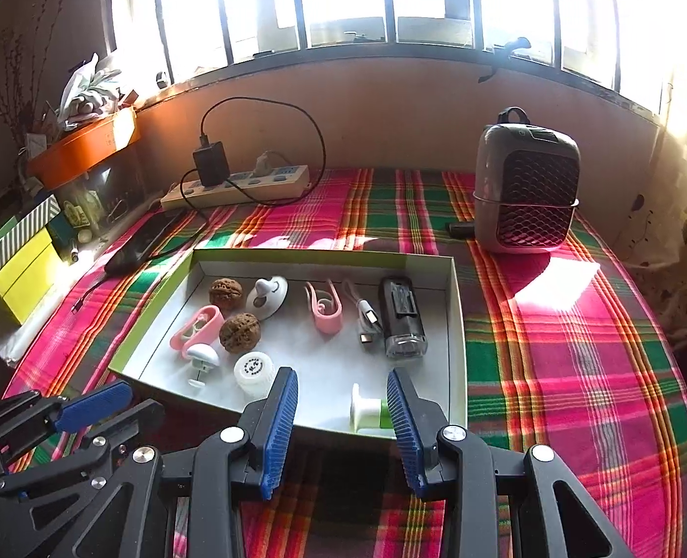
Q1. is there a power strip here
Answer in JSON.
A1. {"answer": true}

Q2. Give a pixel on the grey heater, and its distance along the optical axis in centimeters. Answer in JSON.
A2. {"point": [527, 187], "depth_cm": 23.0}

